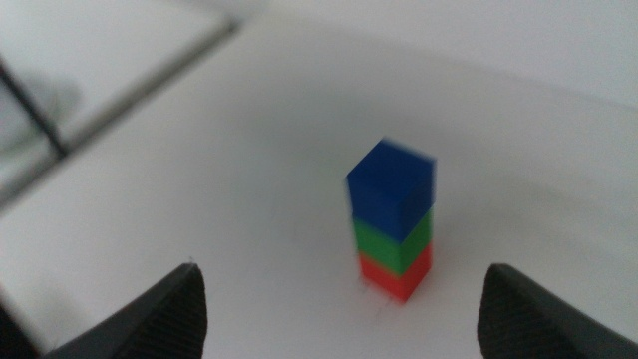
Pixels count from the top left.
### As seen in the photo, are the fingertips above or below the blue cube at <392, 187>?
below

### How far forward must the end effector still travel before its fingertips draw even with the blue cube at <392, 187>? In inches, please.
8.2

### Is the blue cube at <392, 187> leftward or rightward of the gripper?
right

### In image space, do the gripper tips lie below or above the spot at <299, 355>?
above

